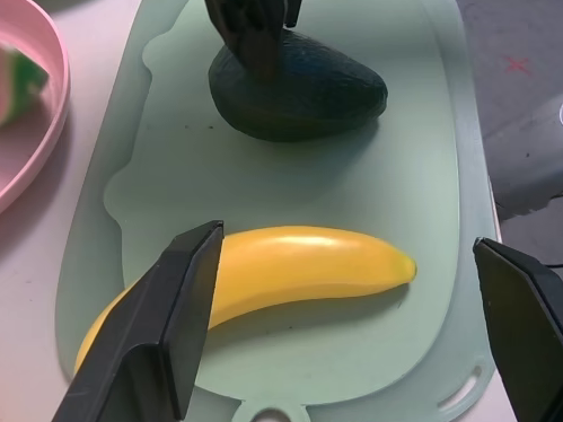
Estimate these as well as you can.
Looking at point (339, 219) and point (507, 63), what sits nearer the lens is point (339, 219).
The distance between the lens and point (350, 102) is 22.1 cm.
From the viewpoint of this photo, point (102, 334) is 8.2 cm away.
Relative to the camera, point (239, 301) sits at a depth of 18.5 cm.
